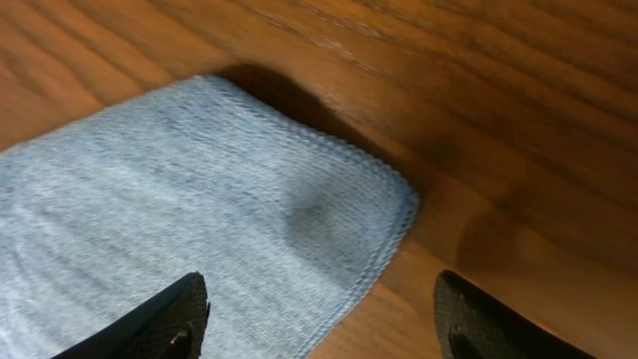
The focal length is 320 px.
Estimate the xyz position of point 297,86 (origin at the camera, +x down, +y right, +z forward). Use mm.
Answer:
(-30, -6, 106)

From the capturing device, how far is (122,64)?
4.98 inches

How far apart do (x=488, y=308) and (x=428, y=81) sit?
61 mm

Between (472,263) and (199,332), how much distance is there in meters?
0.085

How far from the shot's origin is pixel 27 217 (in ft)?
0.486

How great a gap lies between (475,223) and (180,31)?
119 mm

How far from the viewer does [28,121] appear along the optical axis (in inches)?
6.02

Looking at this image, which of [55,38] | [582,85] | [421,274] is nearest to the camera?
[582,85]

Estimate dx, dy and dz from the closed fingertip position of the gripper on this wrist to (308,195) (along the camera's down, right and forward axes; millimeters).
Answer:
(-29, -2, 18)

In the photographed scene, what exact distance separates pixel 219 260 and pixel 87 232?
65 millimetres

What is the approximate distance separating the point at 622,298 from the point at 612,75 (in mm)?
63

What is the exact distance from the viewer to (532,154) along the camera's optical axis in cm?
8.9

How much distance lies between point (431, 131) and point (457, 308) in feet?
0.162

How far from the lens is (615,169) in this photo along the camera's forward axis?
8.4 centimetres

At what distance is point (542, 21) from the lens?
8.1 cm

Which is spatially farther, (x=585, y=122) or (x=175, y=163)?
(x=175, y=163)

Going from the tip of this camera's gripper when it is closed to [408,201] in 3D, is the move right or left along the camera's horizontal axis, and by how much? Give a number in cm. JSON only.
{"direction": "right", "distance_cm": 2.9}

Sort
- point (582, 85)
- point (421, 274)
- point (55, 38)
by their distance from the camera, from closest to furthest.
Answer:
point (582, 85)
point (421, 274)
point (55, 38)

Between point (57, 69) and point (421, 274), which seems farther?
point (57, 69)

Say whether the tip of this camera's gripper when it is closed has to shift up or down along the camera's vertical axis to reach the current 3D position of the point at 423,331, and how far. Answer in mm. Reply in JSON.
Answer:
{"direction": "down", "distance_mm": 20}

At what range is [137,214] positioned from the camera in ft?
0.443

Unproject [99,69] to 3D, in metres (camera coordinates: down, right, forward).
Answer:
(-0.044, -0.089, 0.131)

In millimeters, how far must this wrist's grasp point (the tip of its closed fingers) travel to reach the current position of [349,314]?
35

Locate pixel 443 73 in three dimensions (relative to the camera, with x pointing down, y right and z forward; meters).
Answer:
(-0.030, 0.036, 0.091)

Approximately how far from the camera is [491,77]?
0.287 feet

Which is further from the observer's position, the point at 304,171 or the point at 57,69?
the point at 57,69

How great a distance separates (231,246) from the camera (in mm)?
131
